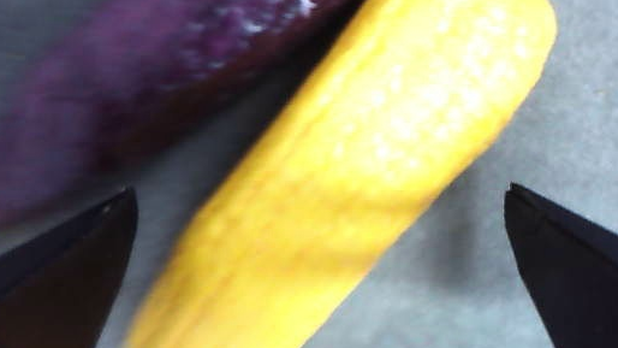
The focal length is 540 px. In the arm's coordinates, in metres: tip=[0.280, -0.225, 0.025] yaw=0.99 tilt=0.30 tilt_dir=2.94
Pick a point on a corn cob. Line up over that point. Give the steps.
Corn cob: at (362, 180)
Spot straight below the gripper: (322, 205)
Gap right in the picture ≈ 0.011 m
Gap up in the picture ≈ 0.012 m
Picture right, in the arm's axes = (cos(yaw), sin(yaw)) = (cos(0.99), sin(0.99)) = (0.549, 0.836)
Picture up, in the arm's axes = (-sin(yaw), cos(yaw)) = (-0.836, 0.549)
Move = gap right × picture right + gap up × picture up = 0.011 × (0.549, 0.836) + 0.012 × (-0.836, 0.549) = (-0.004, 0.016) m
Target = tip + move = (0.280, -0.225) + (-0.004, 0.016) = (0.276, -0.209) m
Length of the move = √((-0.004)² + 0.016²) = 0.016 m
Lined up already (within 0.02 m)? 0.016 < 0.02, so yes
